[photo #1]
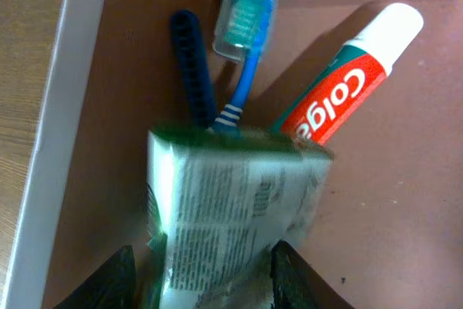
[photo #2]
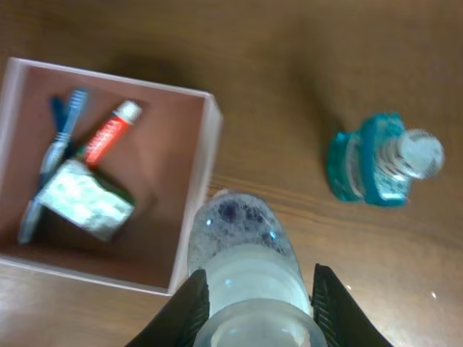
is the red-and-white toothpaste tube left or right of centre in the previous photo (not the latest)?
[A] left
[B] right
[B]
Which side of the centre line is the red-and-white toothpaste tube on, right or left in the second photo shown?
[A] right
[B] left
[B]
